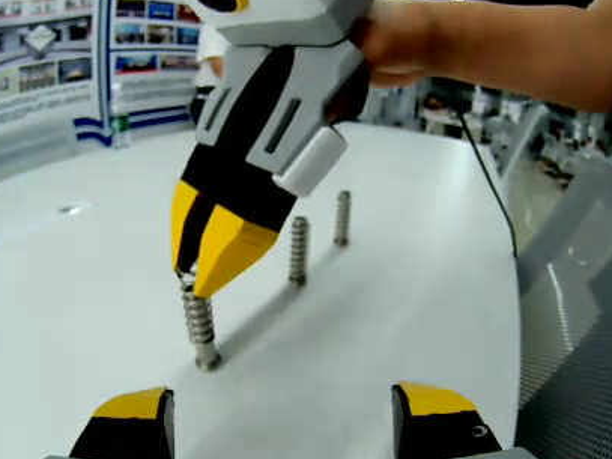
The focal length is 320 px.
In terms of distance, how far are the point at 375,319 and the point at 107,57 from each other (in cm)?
236.7

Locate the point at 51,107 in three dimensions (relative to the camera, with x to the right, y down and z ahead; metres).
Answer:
(-1.586, -0.807, 1.438)

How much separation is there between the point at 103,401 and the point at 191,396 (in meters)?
0.056

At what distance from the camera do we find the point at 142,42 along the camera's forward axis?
1.845 m

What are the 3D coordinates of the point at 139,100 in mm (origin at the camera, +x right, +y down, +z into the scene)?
(-1220, -986, 2005)

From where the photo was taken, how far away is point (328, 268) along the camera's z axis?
29.7 centimetres

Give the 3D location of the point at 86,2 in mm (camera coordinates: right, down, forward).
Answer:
(-1405, -1559, 1335)

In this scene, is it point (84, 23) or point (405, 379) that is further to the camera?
point (84, 23)

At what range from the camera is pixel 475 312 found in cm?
24.3

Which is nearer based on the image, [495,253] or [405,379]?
[405,379]

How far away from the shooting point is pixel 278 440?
0.138 metres

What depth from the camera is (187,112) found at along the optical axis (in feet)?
7.916

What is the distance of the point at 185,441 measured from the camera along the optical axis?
12.9 cm

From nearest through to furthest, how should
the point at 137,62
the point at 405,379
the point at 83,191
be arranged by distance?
the point at 405,379, the point at 83,191, the point at 137,62

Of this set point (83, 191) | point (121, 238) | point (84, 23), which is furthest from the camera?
point (84, 23)

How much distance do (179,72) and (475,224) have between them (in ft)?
8.313

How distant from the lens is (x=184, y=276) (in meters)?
0.156

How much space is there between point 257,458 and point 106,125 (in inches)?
93.08

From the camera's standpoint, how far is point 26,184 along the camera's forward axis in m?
0.565

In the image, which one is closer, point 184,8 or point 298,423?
point 298,423

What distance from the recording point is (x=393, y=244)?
13.81 inches

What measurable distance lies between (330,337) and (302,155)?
0.141 meters

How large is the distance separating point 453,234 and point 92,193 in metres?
0.590
